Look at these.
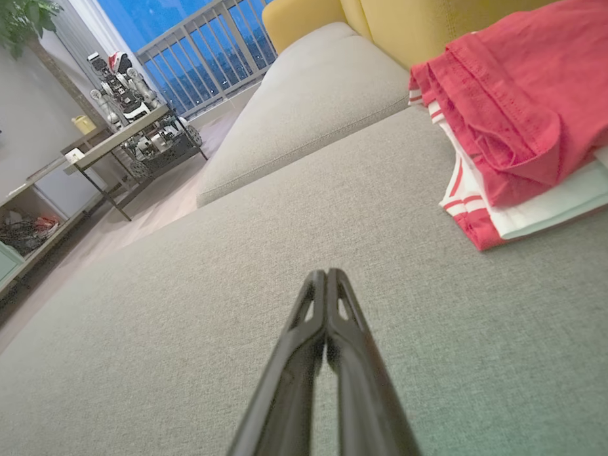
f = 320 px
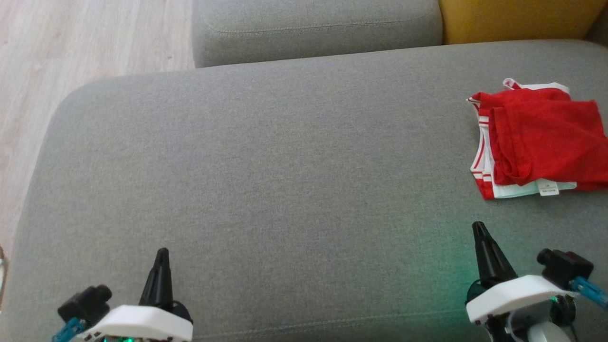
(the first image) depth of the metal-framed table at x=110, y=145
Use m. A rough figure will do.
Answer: 1.98 m or so.
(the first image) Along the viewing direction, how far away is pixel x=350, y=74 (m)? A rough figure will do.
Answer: About 0.78 m from the camera.
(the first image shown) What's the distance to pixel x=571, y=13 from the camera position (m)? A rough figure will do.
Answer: Somewhere near 0.18 m.
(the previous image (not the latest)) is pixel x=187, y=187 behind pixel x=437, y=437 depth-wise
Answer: Yep
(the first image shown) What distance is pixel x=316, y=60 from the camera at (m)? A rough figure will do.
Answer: Around 1.13 m.
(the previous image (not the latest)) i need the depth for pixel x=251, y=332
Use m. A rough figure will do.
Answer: Approximately 0.24 m.
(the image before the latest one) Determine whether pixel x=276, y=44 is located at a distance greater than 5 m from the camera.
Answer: Nope
